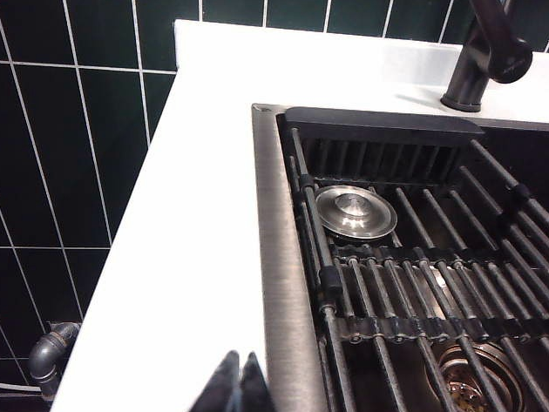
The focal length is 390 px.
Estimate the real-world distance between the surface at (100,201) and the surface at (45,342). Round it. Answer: 32 cm
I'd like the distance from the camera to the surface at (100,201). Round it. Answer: 61 cm
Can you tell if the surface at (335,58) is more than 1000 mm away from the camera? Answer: no
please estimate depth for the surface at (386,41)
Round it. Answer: 51 cm
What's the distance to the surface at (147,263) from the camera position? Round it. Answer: 22 cm
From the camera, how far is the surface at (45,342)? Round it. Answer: 73 cm
